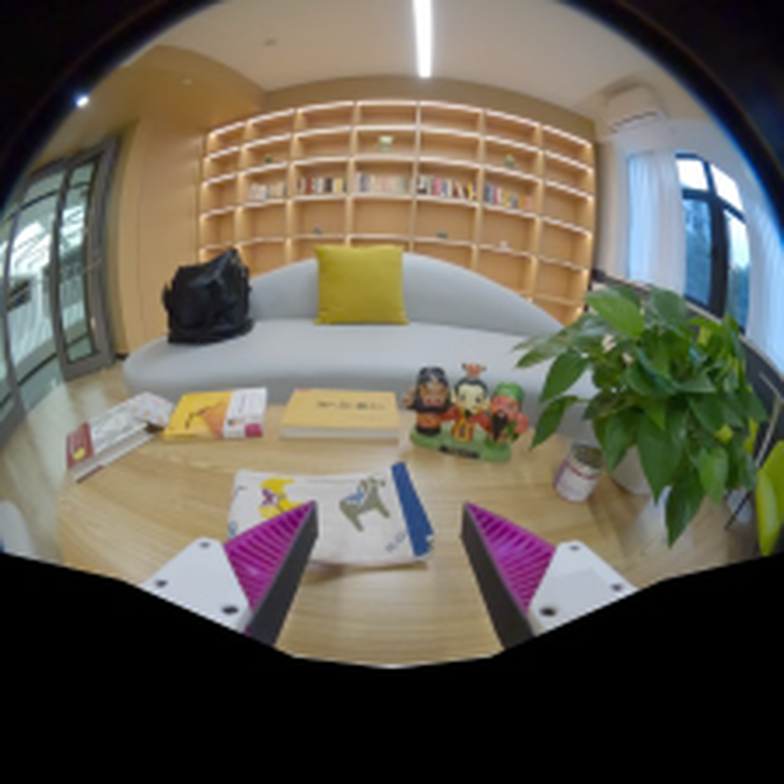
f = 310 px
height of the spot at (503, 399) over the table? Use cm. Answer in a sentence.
It's 9.9 centimeters up.

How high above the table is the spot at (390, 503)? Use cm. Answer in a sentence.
Its height is 1.7 centimeters.

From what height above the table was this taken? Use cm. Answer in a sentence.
The camera is at 31.4 centimeters.

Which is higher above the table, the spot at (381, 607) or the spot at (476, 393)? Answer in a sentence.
It's the spot at (476, 393).

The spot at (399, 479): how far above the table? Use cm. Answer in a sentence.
Its height is 3.3 centimeters.

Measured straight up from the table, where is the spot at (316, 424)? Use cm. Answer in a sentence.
Its height is 2.5 centimeters.

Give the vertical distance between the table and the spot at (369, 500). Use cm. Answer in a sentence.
It's 1.8 centimeters up.

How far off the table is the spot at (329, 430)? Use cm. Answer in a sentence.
It's 1.7 centimeters up.

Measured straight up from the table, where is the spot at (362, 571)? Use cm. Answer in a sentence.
It's 0.0 centimeters up.

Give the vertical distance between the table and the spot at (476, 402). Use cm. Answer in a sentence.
Its height is 9.0 centimeters.

